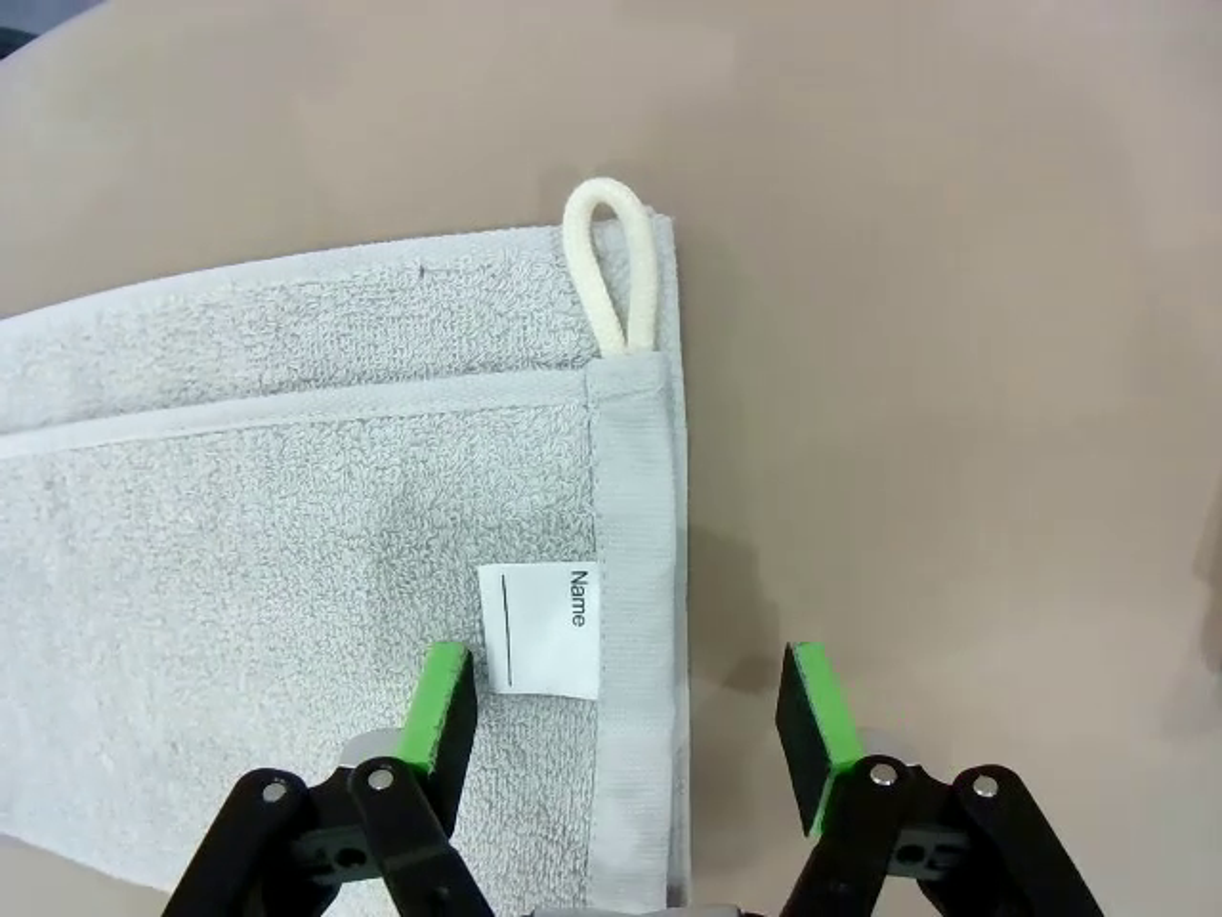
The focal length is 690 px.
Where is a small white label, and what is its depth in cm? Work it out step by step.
Position in the image: (541, 606)
Edges: (485, 630), (598, 630)
Apparent size = 598 - 485 = 113 px
Real size ≈ 2.6 cm
Depth = focal length * real size / apparent size = 690 * 2.6 / 113 = 15.9 cm
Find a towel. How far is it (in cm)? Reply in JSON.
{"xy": [270, 463], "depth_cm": 15.5}
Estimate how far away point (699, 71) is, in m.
0.133
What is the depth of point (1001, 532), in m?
0.149
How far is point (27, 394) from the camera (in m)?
0.156
